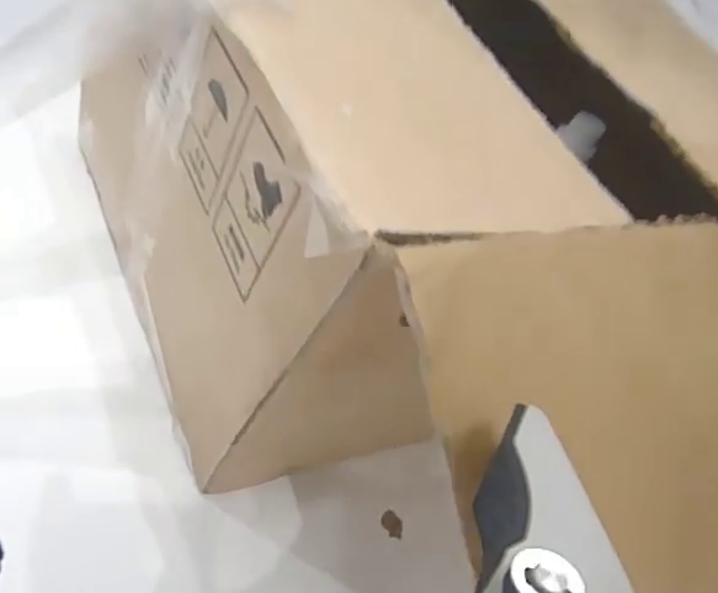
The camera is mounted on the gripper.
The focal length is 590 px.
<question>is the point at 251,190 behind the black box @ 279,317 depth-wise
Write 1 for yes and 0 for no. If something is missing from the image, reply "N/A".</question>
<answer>N/A</answer>
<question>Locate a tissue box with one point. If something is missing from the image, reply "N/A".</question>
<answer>N/A</answer>
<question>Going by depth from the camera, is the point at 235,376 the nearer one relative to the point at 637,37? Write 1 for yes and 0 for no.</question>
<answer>1</answer>
